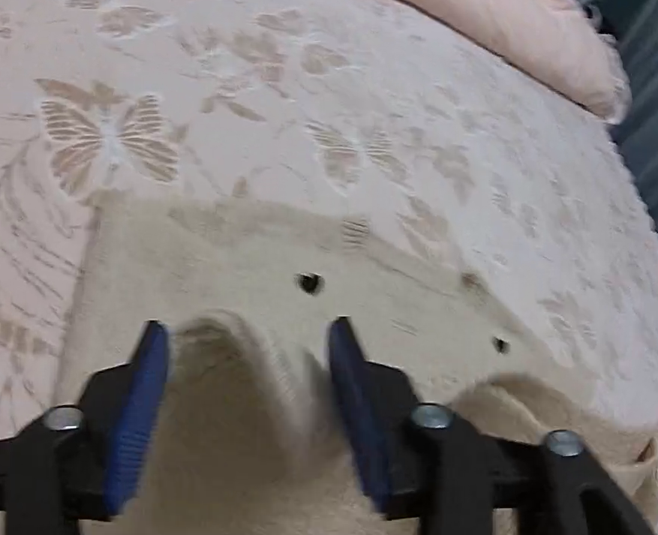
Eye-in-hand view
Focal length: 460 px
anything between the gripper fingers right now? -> A raised fold of cream fabric sits between the fingers, though it's not clear they're gripping it.
What is the distance between the point at (343, 66) and the cream knitted garment at (248, 263), measured point to point? (in centimeters) -> About 37.5 cm.
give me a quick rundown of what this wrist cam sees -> A cream cloth with a couple of small dark spots is lying on a pale bedspread patterned with butterflies and leaves. Two black gripper fingers with blue pads reach in from the bottom, and there's a pale pink pillow-like item at the top right.
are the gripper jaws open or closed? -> open
